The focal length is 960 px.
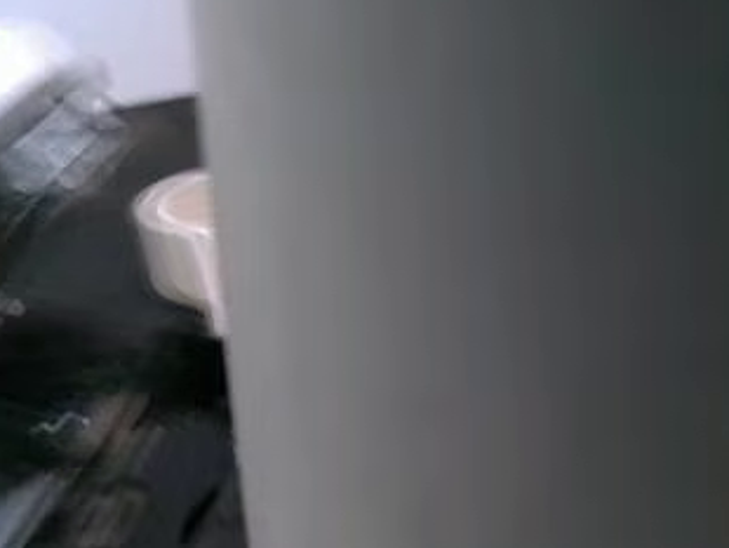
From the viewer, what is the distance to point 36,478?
0.634ft

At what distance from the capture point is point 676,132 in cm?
3.9

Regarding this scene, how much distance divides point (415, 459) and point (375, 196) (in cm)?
1.3

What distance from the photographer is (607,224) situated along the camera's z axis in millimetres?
40

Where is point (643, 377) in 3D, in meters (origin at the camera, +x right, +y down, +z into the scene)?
(0.012, 0.005, 0.041)

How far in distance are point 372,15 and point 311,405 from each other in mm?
20

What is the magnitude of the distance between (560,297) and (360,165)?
0.035ft

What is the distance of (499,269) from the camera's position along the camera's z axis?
42 millimetres

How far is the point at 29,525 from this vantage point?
18.9cm

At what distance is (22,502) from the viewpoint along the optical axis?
190 mm

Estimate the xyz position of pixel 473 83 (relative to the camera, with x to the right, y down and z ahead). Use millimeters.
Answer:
(5, -8, 40)

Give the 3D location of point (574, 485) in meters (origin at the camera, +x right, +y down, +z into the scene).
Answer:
(0.010, 0.010, 0.044)

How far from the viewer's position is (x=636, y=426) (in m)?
0.042

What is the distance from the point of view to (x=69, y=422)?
0.652 ft

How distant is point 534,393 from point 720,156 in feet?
0.043

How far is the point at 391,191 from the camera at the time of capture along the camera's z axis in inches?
1.70

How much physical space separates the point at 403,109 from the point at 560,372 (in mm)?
14
